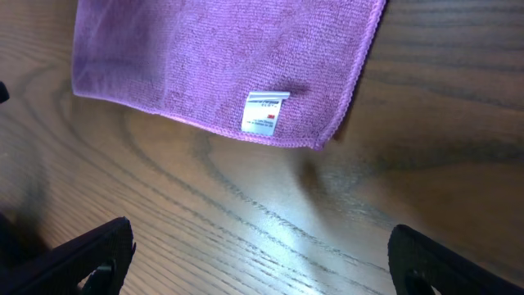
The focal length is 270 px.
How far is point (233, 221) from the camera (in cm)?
16.8
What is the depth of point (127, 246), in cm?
9.3
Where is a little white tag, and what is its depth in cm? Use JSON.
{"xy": [263, 102], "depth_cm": 15.0}
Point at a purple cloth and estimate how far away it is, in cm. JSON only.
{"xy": [173, 56], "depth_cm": 18.9}
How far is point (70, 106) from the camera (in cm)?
26.7
